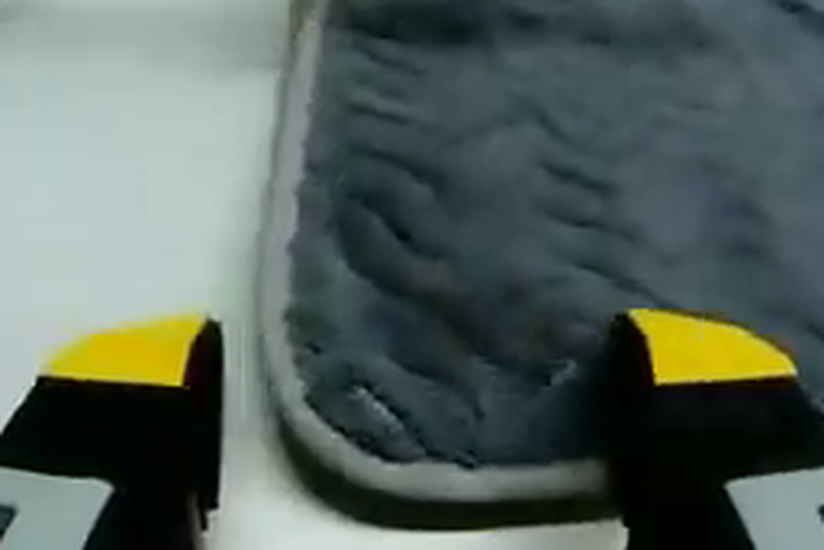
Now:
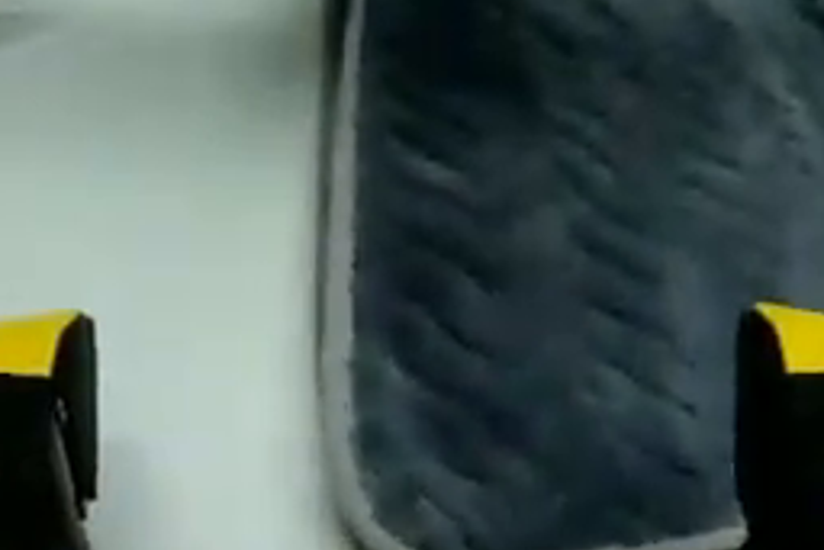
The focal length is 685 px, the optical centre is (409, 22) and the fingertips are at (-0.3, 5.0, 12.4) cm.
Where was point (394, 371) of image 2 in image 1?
[342, 271]
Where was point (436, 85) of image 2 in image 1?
[395, 46]
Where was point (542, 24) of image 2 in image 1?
[504, 5]
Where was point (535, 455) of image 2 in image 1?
[497, 353]
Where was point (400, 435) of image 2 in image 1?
[344, 323]
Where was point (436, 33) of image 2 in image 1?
[397, 12]
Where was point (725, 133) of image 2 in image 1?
[695, 86]
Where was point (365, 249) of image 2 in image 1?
[317, 170]
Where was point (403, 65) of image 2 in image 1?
[363, 32]
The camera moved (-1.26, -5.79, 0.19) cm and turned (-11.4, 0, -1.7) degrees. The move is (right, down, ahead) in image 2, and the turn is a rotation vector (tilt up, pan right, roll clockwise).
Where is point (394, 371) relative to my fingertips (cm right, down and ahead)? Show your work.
Match in image 1: (342, 271)
Lens distortion: too large to triangulate
Depth ≈ 14.6 cm
Right of the camera ≈ -0.4 cm
Down from the camera ≈ 8.2 cm
Offset = (right, down, depth) − fingertips = (-0.4, 8.2, 14.6) − (-0.3, 5.0, 12.4) = (-0.1, 3.2, 2.2) cm
Would the fingertips close on that exact spot? no
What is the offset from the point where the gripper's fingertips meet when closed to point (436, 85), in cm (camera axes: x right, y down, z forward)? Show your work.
Match in image 1: (395, 46)
Lens distortion: small
With the camera's turn undone = (395, 46) rotated by (11.4, 0, 1.7) degrees = (396, -92)
Parallax in y = -92 − 85 = -177 px
Pixels from centre = -92 − 22 = -114 px
Depth = (focal length × move down − pixels from centre × move ahead) / parallax = (685 × (-5.79) − (-114) × 0.19) / (-177) = (-3966.15 − (-21.66)) / (-177) = -3944.49 / (-177) = 22.3 cm
Right of the camera = (x − centre x) × depth / focal length = (436 − 409) × 22.3 / 685 = 0.9 cm
Down from the camera = (y − centre y) × depth / focal length = (85 − 22) × 22.3 / 685 = 2.1 cm
Offset = (right, down, depth) − fingertips = (0.9, 2.1, 22.3) − (-0.3, 5.0, 12.4) = (1.2, -2.9, 9.9) cm
Would the fingertips close on that exact spot? no
